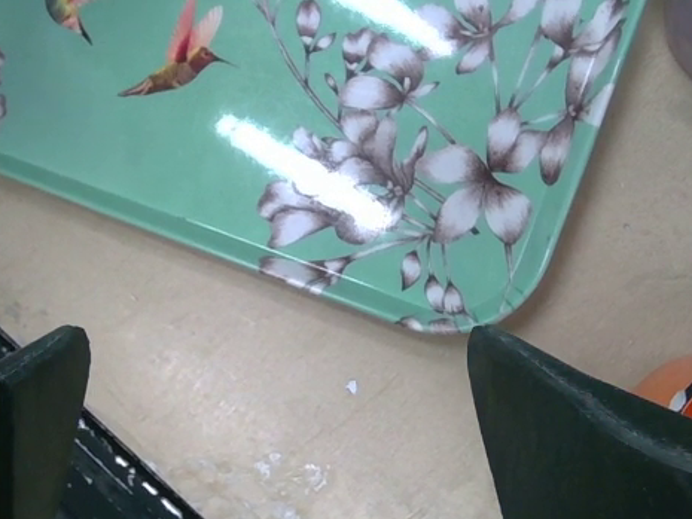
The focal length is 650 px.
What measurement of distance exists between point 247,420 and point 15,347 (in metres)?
0.146

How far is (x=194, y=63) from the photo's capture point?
34.2 centimetres

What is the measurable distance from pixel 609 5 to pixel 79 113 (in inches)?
10.78

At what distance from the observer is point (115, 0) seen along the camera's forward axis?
1.176 feet

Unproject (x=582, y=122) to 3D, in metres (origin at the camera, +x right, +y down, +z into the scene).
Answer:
(0.101, -0.059, 0.291)

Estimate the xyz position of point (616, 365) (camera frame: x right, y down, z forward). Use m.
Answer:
(0.113, 0.045, 0.283)

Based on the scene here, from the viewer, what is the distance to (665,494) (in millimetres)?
77

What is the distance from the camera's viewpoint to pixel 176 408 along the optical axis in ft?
1.052

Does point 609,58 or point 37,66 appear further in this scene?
point 37,66

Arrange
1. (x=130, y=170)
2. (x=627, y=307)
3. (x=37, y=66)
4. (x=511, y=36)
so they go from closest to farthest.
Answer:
(x=627, y=307) → (x=511, y=36) → (x=130, y=170) → (x=37, y=66)

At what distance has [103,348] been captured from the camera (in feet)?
1.097

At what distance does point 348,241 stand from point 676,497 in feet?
0.793

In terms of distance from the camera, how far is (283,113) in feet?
1.072

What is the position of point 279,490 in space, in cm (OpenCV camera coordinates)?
(-3.3, 11.0, 30.4)

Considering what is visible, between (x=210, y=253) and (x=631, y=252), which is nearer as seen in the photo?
(x=631, y=252)

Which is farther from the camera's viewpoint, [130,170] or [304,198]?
[130,170]

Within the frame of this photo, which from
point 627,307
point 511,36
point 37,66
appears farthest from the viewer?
point 37,66

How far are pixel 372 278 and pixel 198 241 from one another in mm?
89

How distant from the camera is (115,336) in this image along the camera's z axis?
334 mm

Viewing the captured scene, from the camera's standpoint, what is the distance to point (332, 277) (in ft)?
1.006

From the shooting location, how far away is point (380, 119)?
316mm

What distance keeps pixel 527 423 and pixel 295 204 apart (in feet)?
0.711
